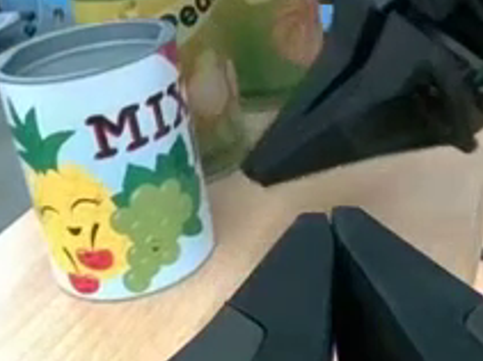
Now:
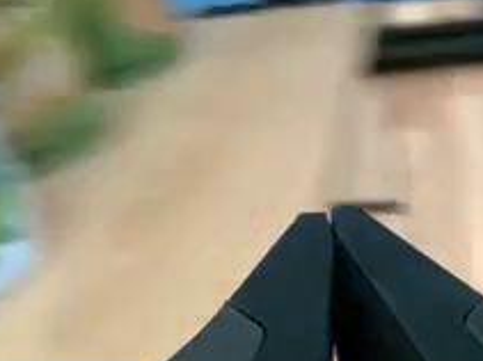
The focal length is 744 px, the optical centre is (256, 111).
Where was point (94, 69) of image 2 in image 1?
[243, 90]
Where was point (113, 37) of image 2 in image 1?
[267, 60]
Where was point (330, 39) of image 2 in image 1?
hidden
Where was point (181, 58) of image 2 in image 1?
hidden
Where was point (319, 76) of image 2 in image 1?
hidden
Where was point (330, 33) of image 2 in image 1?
hidden
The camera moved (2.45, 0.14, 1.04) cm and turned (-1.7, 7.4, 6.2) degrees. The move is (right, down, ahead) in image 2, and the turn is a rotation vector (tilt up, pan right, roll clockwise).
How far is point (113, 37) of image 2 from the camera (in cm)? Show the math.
Match in image 1: (267, 60)
Lens distortion: small
Corrected for the turn = (267, 60) rotated by (1.7, -7.4, -6.2) degrees = (164, 42)
Disparity in x = 164 - 113 = 51 px
Pixels from centre = 164 - 256 = -92 px
Depth = (focal length · move right - pixels from centre · move ahead) / disparity = (744 · 2.45 - (-92) · 1.04) / 51 = (1822.8 - (-95.68)) / 51 = 1918.48 / 51 = 37.6 cm
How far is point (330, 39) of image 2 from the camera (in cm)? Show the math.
Match in image 1: hidden, so can't triangulate
Depth ≈ 39.7 cm
